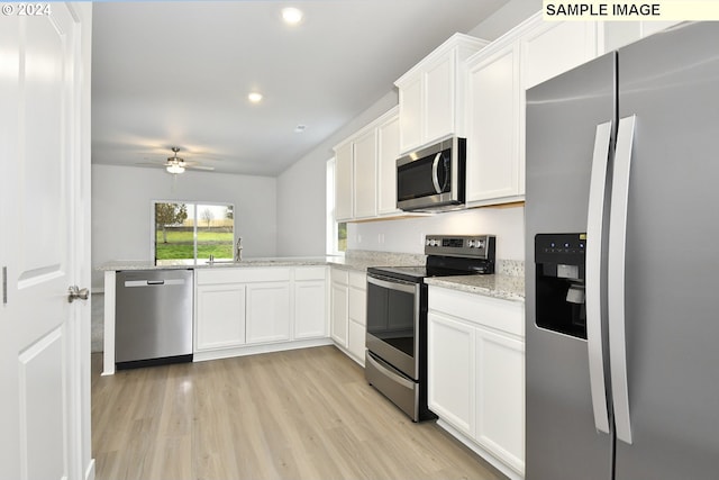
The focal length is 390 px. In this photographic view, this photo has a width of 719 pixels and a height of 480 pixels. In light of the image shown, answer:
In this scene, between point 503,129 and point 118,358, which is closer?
point 503,129

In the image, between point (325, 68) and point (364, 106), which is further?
point (364, 106)

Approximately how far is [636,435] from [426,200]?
1756mm

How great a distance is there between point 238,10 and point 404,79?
4.02ft

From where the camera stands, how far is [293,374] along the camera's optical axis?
324cm

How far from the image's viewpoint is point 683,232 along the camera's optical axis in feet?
3.35

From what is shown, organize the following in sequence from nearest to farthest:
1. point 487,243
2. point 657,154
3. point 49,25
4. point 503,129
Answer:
point 657,154, point 49,25, point 503,129, point 487,243

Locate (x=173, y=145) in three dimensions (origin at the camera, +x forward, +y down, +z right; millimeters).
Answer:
(6094, -1491, -2938)

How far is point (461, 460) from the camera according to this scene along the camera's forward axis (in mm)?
2008

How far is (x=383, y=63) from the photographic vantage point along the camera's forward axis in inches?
127

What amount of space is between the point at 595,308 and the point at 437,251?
5.97ft

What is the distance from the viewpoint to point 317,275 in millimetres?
4020

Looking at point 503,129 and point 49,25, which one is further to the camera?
point 503,129

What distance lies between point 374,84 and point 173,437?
3241 mm

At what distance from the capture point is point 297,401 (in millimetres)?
2715

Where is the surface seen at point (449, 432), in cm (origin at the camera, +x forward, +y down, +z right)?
(226, 113, 53)

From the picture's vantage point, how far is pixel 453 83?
2404 millimetres

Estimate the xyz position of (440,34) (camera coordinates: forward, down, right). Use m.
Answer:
(2.77, -1.48, 0.59)

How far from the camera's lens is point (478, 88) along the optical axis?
228 centimetres

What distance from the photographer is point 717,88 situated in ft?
3.15

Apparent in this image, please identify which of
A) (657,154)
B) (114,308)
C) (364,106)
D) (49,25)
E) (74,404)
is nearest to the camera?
(657,154)

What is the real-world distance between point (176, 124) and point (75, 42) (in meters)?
3.60

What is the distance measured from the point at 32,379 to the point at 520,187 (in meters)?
2.12
